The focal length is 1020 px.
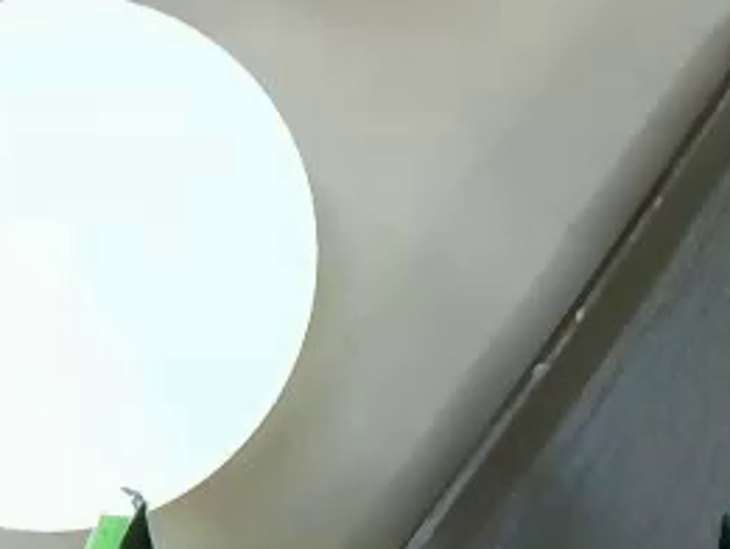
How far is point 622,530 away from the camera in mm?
249

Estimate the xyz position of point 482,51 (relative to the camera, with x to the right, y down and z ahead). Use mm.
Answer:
(31, -60, 267)

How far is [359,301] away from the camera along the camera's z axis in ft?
0.838

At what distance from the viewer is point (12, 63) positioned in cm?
20.4

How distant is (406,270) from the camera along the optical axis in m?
0.257

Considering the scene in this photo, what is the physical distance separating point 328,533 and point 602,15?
0.158 metres

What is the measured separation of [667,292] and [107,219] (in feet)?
0.477

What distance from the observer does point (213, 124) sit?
0.204 metres

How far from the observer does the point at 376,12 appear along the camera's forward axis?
10.49 inches

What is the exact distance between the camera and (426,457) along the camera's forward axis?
251 mm

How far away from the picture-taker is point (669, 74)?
27.0 centimetres

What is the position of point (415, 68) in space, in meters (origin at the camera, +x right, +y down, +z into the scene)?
(0.013, -0.054, 0.265)

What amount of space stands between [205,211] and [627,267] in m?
0.110

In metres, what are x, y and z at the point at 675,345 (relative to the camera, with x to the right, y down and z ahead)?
(0.081, 0.019, 0.257)

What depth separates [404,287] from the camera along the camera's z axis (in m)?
0.257
